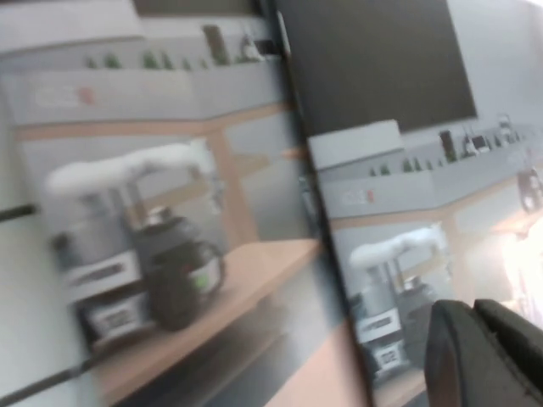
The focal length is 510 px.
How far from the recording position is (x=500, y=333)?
94 millimetres

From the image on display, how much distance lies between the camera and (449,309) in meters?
0.104

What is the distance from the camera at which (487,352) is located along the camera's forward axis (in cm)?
8.6

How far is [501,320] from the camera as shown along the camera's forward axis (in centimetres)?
9.9

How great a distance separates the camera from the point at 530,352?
3.44 inches

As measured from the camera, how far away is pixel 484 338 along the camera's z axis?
9.1cm
